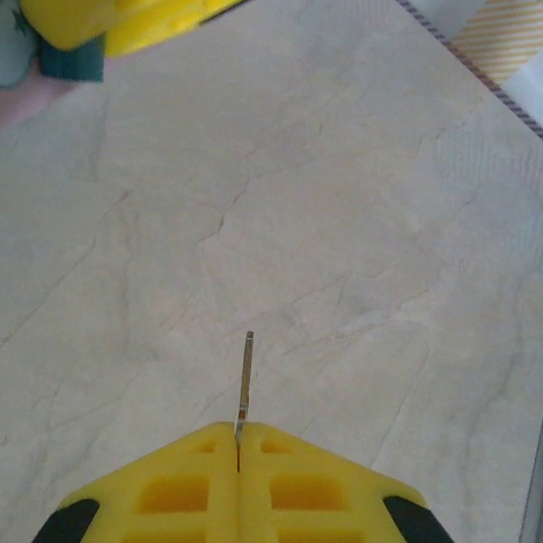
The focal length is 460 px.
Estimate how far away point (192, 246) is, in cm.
24.0
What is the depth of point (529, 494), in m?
0.260
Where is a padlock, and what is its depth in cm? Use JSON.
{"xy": [71, 63], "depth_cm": 12.5}
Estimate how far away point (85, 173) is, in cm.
23.3
